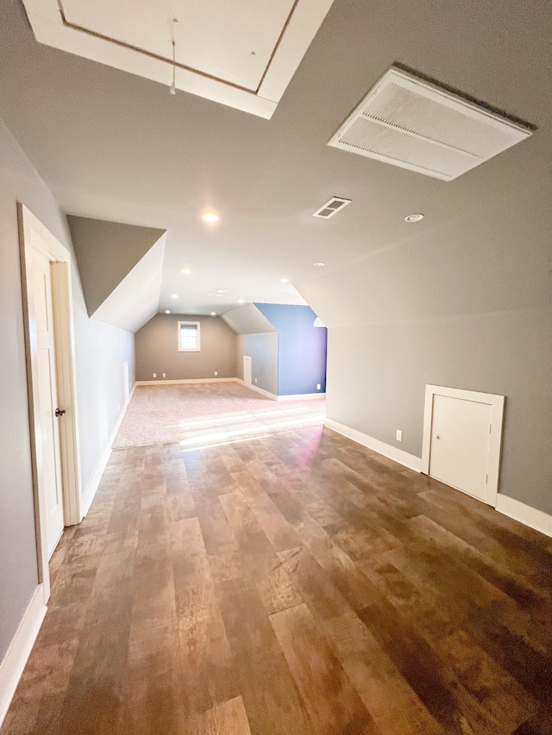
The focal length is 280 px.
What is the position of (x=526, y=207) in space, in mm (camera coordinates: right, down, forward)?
(1595, -1021, 1778)

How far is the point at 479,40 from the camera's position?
0.91 m

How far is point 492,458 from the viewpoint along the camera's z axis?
8.59ft

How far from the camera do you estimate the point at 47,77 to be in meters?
1.07

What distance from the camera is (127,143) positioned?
1436 mm

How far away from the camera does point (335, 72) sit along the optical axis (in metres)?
1.04

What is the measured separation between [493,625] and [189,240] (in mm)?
3645

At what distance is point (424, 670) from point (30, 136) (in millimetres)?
3174

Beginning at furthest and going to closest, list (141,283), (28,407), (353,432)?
(353,432), (141,283), (28,407)

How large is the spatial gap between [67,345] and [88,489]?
141 centimetres

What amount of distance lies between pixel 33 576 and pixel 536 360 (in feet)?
12.3

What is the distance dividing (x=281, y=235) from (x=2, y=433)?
244 centimetres

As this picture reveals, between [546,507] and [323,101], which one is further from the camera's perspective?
[546,507]

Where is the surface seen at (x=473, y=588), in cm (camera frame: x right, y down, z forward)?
(122, 137, 173)

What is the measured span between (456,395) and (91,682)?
338 cm

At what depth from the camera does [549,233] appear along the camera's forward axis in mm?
1807

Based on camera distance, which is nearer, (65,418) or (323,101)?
(323,101)

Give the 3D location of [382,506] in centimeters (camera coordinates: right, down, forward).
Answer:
(100, 130, 261)

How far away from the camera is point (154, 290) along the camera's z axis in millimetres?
5180

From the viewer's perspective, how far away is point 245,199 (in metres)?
1.99

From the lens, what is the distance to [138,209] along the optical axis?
220cm

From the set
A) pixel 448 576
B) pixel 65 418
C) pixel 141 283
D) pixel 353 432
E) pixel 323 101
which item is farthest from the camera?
pixel 353 432

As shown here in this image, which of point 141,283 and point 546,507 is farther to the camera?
point 141,283
